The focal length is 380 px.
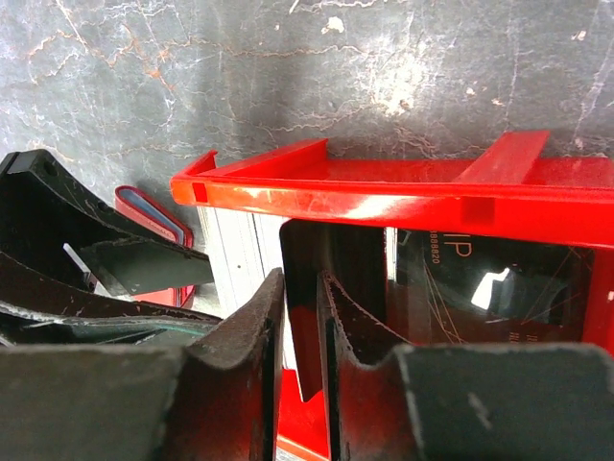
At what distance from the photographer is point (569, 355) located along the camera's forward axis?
34 mm

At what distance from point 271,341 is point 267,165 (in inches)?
3.13

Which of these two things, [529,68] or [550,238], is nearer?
[550,238]

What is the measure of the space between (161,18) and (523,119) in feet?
0.663

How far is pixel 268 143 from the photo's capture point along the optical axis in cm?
20.7

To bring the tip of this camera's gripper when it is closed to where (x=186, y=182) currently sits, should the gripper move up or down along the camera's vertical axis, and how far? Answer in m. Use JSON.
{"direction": "up", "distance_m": 0.034}

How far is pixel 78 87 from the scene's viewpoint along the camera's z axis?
0.982ft

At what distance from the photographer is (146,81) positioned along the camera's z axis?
24.7cm

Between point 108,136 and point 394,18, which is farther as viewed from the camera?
point 108,136

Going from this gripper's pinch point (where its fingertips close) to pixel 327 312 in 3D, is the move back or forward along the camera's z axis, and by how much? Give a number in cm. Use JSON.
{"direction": "back", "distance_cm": 4.9}

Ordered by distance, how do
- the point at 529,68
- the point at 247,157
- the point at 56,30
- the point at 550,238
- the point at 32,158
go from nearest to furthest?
the point at 550,238
the point at 529,68
the point at 32,158
the point at 247,157
the point at 56,30

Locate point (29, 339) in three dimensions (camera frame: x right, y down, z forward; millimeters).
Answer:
(-118, 46, 159)

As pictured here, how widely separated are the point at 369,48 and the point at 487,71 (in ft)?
0.159

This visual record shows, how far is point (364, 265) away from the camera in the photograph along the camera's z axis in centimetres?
15.5

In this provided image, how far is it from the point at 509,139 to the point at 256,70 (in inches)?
5.00

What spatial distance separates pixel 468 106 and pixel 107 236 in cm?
19.1

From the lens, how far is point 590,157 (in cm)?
12.7

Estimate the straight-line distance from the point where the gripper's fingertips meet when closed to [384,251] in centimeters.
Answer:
3.9

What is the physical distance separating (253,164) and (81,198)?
113 millimetres

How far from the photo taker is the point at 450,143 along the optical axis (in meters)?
0.152

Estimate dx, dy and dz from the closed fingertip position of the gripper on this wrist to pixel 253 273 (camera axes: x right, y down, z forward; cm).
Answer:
(-1.9, 0.0, 0.8)

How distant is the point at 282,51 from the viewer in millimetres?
181

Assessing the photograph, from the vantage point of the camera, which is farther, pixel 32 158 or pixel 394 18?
pixel 32 158

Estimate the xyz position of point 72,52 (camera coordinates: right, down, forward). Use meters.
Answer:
(-0.178, -0.137, 0.285)

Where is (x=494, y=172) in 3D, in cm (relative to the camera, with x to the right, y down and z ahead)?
(4.7, -1.5, 9.4)

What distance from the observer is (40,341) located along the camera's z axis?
16.5cm

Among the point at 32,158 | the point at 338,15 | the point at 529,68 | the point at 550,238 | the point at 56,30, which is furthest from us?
the point at 56,30
